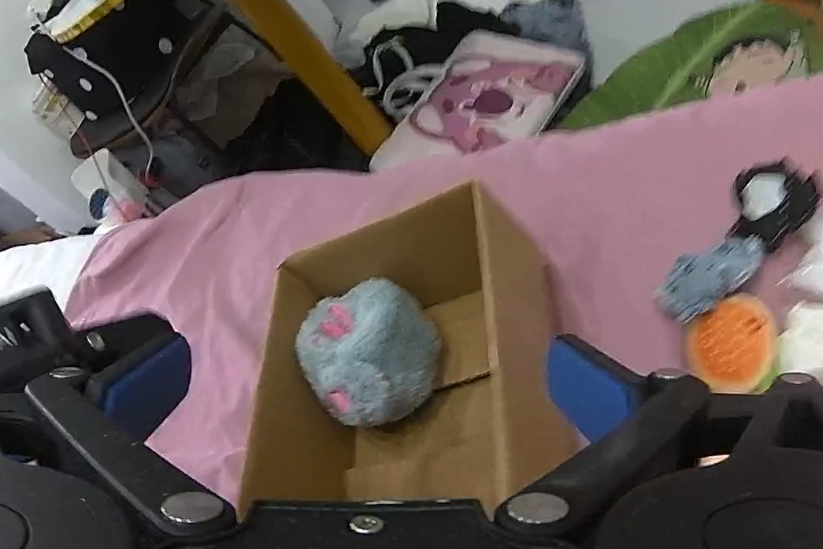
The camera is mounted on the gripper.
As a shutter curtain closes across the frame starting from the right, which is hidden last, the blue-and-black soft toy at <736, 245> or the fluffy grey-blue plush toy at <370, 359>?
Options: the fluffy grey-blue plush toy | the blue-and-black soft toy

the fluffy grey-blue plush toy

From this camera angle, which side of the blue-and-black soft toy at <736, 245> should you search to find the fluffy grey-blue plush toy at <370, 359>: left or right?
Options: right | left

left

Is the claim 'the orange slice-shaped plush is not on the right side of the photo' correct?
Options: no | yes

no

